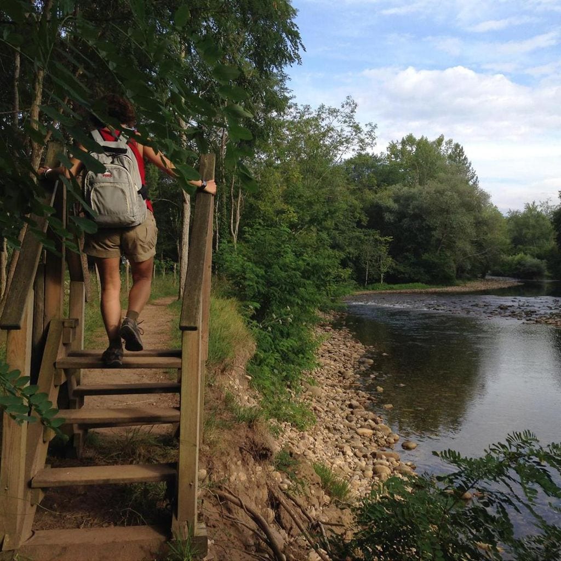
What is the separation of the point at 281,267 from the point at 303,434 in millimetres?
4330

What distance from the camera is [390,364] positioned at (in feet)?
44.5

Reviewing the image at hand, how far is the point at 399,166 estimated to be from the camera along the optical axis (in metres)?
61.4

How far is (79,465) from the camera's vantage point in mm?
3227

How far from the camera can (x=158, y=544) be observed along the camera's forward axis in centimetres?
255

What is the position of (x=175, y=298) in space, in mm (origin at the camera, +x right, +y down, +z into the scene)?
(-2898, 507, 14281)

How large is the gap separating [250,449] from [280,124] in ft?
47.7

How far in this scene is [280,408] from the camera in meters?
7.23

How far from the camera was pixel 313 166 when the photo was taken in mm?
31453

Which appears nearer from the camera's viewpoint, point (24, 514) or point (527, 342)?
point (24, 514)

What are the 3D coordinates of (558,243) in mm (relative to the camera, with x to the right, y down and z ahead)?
(23004, -3060, 42781)

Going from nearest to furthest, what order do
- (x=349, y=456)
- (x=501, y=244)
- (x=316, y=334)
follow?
(x=349, y=456) → (x=316, y=334) → (x=501, y=244)

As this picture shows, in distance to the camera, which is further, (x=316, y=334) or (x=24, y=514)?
(x=316, y=334)

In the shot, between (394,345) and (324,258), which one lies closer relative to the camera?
(324,258)

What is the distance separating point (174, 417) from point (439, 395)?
8935 mm

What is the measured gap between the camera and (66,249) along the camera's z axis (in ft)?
10.9

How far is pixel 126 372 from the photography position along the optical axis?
554 cm

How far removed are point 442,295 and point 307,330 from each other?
25.6m

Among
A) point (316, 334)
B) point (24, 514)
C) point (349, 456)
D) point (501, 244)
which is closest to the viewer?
point (24, 514)

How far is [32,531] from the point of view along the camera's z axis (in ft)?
8.47

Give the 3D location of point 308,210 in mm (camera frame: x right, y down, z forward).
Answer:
(942, -2398, 17609)

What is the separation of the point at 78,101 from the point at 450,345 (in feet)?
52.4

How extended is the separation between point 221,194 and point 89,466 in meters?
18.4
